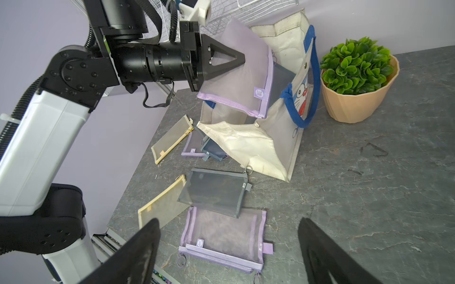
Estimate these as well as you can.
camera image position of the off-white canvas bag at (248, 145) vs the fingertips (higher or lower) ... higher
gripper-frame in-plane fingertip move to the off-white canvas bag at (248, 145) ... right by 0.045 m, then down by 0.095 m
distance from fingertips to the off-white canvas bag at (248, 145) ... 0.290 m
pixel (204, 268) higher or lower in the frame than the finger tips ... lower
